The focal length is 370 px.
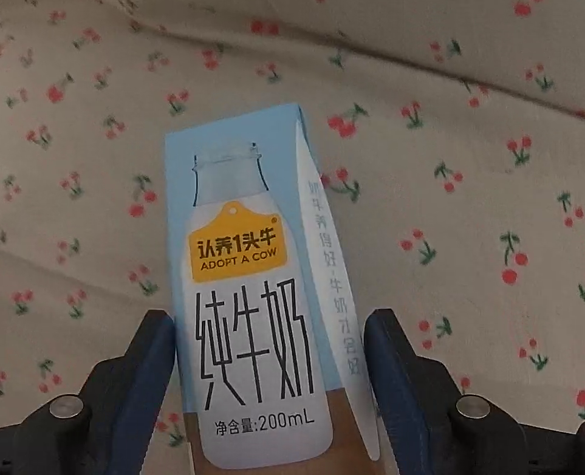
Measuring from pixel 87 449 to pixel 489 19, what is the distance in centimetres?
18.3

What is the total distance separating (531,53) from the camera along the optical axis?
134 millimetres

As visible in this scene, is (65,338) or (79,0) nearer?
(65,338)

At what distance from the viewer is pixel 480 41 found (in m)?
0.137

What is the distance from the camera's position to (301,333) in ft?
0.339

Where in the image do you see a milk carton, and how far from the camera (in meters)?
(264,307), 0.106 meters

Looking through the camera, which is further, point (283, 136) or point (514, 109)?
point (514, 109)

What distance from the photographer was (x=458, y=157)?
153mm

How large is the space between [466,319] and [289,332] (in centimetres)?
7.4

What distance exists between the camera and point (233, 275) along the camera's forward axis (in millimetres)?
110

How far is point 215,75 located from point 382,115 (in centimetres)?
8.0

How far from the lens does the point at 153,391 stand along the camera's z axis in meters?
0.090

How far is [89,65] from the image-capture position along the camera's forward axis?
0.188 meters

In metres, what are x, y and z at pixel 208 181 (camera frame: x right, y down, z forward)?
(-0.025, -0.017, 0.121)

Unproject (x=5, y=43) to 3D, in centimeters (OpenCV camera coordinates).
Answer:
(-19.8, -12.9, 20.4)

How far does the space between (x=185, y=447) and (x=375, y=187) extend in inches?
4.86

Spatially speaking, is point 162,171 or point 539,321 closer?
point 539,321

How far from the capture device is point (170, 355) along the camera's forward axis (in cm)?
10.3
